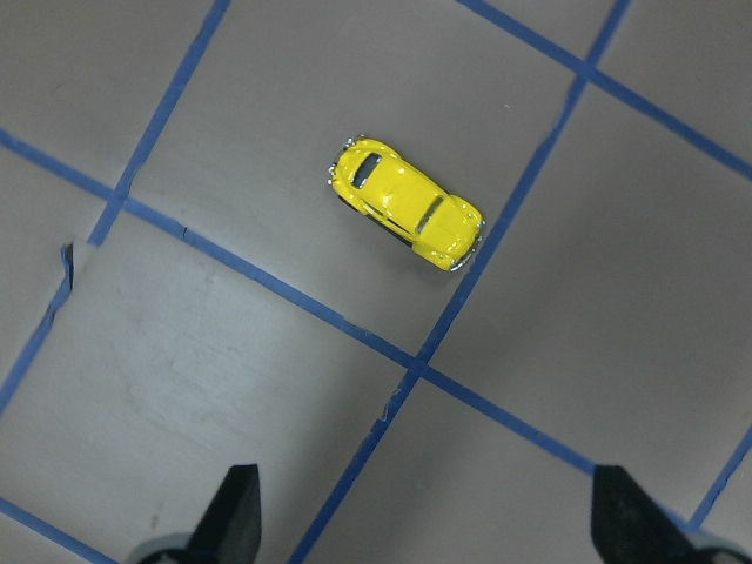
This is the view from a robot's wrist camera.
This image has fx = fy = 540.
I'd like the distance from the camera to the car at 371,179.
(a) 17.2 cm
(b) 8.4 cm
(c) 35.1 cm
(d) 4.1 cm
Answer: (c)
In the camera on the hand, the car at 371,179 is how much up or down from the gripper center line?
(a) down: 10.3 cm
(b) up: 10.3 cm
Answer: (b)
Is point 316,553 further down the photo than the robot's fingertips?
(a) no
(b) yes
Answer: (b)
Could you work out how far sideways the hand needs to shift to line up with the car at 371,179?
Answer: Left: 1.9 cm
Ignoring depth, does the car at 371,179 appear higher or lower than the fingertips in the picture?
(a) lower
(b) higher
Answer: (b)
